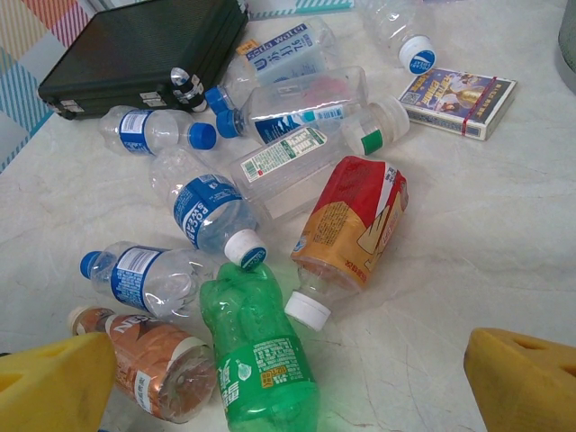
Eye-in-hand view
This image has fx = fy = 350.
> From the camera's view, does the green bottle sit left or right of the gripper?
left
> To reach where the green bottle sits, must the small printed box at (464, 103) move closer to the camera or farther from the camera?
closer
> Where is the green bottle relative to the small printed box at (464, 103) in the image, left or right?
left
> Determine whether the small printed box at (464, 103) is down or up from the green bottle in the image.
up
